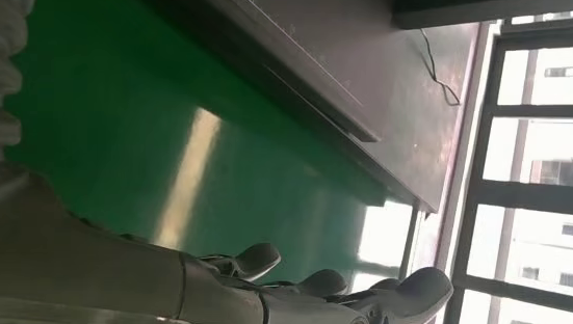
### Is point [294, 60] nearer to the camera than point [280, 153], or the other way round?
point [294, 60]

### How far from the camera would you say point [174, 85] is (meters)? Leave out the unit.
0.430

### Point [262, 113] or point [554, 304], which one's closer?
point [262, 113]

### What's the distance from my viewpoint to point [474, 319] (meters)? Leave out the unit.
2.804

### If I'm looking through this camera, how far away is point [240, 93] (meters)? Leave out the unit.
0.494

